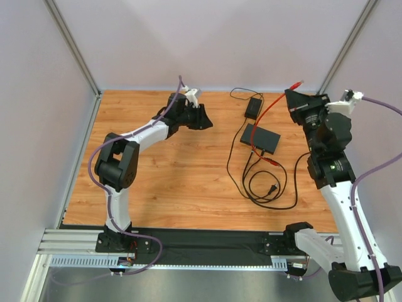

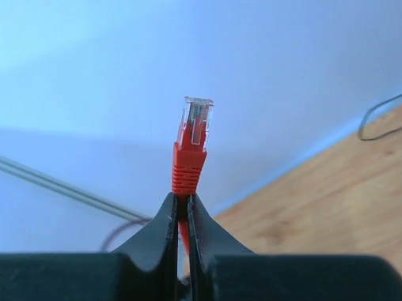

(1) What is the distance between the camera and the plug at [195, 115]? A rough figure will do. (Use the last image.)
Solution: 12 cm
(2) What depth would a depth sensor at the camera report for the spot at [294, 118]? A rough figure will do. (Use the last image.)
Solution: 66 cm
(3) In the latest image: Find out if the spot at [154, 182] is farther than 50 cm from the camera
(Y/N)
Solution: Y
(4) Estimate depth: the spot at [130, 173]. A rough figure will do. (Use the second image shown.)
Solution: 87 cm
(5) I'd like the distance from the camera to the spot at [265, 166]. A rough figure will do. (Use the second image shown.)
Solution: 78 cm
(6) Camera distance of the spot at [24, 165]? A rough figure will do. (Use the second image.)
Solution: 90 cm
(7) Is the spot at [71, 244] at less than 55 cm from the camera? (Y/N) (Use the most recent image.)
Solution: N
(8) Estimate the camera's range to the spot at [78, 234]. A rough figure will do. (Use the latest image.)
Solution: 92 cm
